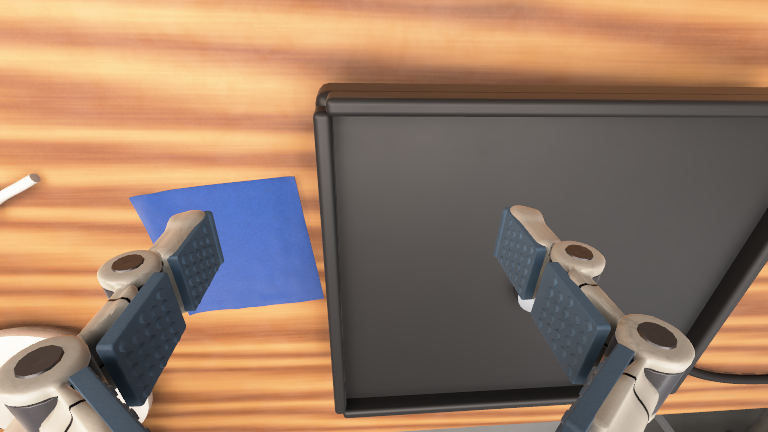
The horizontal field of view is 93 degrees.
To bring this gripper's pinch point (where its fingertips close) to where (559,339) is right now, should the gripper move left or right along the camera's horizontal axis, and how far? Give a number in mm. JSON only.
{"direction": "right", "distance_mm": 58}

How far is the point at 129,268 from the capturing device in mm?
99

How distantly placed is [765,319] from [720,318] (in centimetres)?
27.1

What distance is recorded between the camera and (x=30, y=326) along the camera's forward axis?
1.527ft

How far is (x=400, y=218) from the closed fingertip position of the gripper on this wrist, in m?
0.202

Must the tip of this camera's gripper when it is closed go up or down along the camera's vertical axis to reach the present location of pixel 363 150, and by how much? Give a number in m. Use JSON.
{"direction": "up", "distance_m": 0.061}

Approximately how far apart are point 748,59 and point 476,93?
0.308 metres

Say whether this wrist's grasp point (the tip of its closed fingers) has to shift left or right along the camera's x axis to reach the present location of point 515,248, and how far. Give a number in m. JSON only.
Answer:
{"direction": "right", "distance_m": 0.054}

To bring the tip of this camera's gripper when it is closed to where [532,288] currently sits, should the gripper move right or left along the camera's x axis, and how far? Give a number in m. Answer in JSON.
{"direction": "right", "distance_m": 0.058}

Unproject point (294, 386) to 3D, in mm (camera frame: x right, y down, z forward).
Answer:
(-141, 268, 570)

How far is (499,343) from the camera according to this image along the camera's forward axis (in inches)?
17.36

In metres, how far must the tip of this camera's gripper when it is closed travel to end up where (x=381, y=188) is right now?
0.185

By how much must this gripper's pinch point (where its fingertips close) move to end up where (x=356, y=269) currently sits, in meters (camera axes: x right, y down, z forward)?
(-0.019, 0.048, 0.227)

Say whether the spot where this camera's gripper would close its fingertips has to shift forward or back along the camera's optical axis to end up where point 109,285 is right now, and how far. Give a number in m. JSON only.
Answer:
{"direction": "back", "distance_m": 0.044}

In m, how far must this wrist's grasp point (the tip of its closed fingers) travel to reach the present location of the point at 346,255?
0.221

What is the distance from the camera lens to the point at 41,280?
43.3 centimetres

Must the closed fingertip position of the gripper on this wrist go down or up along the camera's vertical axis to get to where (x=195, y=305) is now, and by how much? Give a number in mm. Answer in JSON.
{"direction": "down", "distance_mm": 23}

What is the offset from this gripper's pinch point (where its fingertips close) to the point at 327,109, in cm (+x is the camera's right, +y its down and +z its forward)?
(-3.3, -8.4, 12.6)

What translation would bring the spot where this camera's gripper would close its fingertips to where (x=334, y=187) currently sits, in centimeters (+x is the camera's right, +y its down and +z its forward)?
(-3.3, -3.0, 16.0)

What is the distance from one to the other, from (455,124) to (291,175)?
18.6 cm
